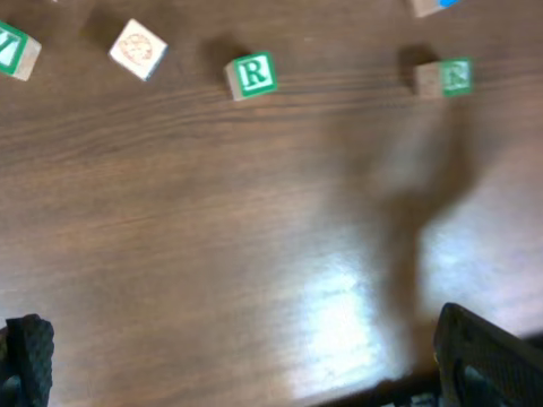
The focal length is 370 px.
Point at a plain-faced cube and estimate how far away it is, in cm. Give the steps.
Position in the image: (137, 51)
Edges: (126, 68), (151, 32)
Size in the image = √((151 - 126)² + (68 - 32)²) = 44 px
Real size ≈ 3.2 cm
Depth = focal length · real size / size in the image = 370 · 3.2 / 44 = 26.9 cm
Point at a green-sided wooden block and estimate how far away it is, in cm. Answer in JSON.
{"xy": [3, 50], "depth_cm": 24.8}
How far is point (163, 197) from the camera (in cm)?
32.1
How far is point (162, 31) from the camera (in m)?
0.293
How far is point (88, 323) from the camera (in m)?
0.332
